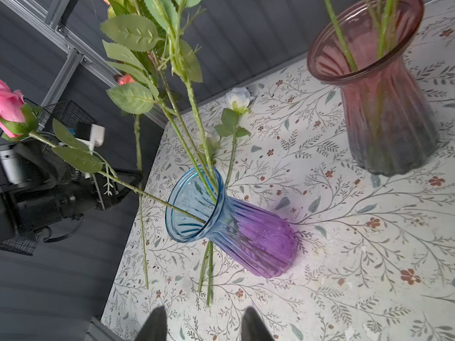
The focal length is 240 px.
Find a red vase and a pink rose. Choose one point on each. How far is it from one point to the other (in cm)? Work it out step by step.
Red vase: pixel (393, 134), depth ≈ 28.8 cm
Pink rose: pixel (1, 102), depth ≈ 27.4 cm
Gap across the image ≈ 46.7 cm
Depth gap = 28.8 - 27.4 = 1.4 cm
Total distance = √(gap across the image² + depth gap²) = √(46.7² + 1.4²) = 46.7 cm
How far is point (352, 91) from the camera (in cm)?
26.1
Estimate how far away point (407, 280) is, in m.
0.30
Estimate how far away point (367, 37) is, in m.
0.26
